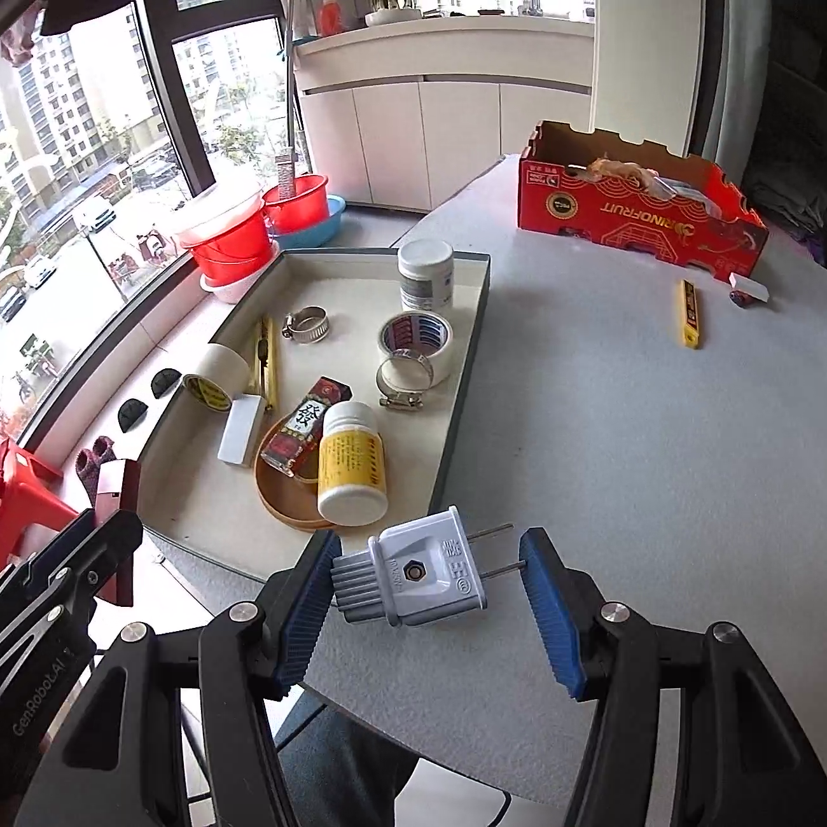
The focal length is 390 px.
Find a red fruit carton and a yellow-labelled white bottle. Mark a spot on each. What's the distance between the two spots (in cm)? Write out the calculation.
Red fruit carton: pixel (611, 210), depth ~ 33.4 cm
Yellow-labelled white bottle: pixel (350, 486), depth ~ 17.8 cm
Difference across the image ~ 34.7 cm
Depth difference = 33.4 - 17.8 = 15.6 cm
Distance = sqrt(difference across the image**2 + depth difference**2) = sqrt(34.7**2 + 15.6**2) = 38.0 cm
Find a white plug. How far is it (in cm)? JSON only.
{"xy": [413, 576], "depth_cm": 10.5}
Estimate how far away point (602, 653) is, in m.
0.067
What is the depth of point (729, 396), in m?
0.254
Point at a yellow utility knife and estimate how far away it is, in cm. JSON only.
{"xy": [689, 303], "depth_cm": 30.4}
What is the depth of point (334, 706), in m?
0.171
